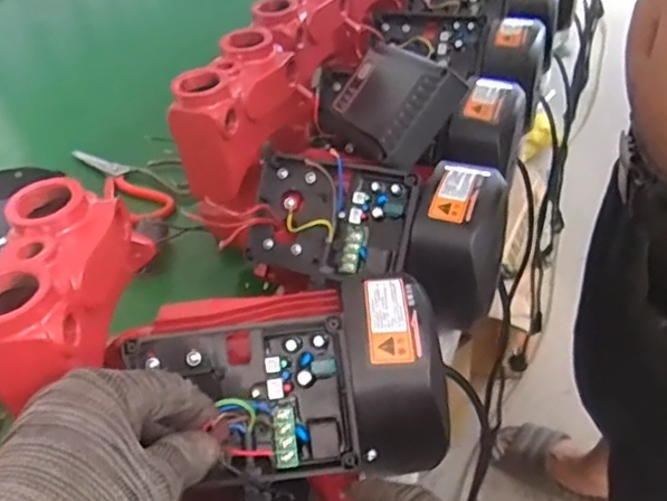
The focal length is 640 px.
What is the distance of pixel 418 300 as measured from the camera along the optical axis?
0.392 meters

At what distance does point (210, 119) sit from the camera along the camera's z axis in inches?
17.55

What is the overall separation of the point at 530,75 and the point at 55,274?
51.3cm

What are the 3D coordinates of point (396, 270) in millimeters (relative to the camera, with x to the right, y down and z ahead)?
(45, 14, 457)

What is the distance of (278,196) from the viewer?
1.669 feet

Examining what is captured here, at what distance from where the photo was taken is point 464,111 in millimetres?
570

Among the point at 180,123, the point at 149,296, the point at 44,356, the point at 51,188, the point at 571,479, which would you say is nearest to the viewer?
the point at 44,356

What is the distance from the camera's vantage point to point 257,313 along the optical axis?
421mm

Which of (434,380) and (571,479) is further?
(571,479)

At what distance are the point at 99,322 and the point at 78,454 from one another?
0.120 m

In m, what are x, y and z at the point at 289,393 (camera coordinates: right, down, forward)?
(-0.024, 0.080, 0.359)

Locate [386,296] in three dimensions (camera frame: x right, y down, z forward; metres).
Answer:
(0.033, 0.029, 0.397)

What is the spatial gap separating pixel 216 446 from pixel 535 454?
0.976m

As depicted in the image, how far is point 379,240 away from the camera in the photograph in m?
0.468

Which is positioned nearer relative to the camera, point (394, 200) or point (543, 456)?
point (394, 200)

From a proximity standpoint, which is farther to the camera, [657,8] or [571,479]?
[571,479]

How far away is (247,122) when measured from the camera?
486 millimetres

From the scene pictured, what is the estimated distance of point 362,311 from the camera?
38.9 centimetres

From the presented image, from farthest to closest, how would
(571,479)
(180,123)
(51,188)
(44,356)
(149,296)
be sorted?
(571,479)
(149,296)
(180,123)
(51,188)
(44,356)

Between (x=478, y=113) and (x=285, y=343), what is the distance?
309 mm

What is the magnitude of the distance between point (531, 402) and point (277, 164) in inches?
43.12

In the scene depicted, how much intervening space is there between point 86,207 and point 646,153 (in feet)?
1.460

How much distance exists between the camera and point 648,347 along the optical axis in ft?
1.820
